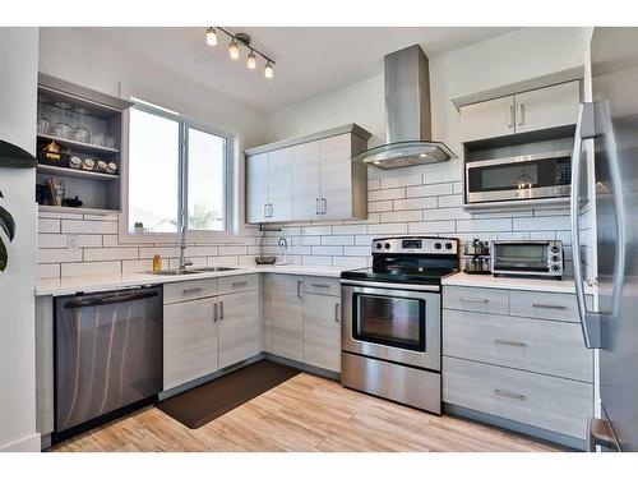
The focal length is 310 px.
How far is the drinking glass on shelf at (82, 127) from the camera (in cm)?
227.3
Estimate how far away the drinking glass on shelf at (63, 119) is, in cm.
218.6
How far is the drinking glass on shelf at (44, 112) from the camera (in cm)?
212.5
